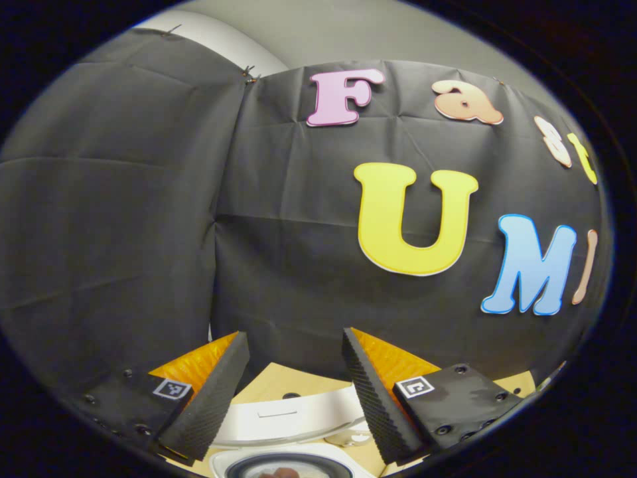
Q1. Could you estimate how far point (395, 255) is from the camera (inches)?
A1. 21.2

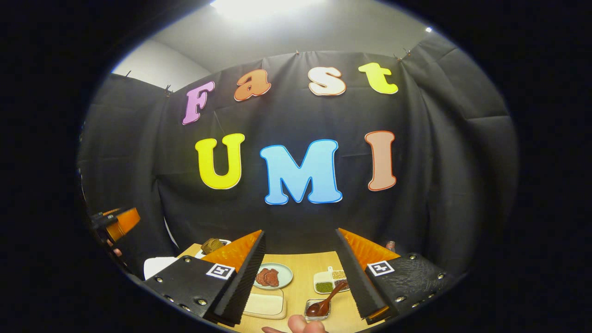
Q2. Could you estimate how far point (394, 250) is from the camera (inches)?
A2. 13.9

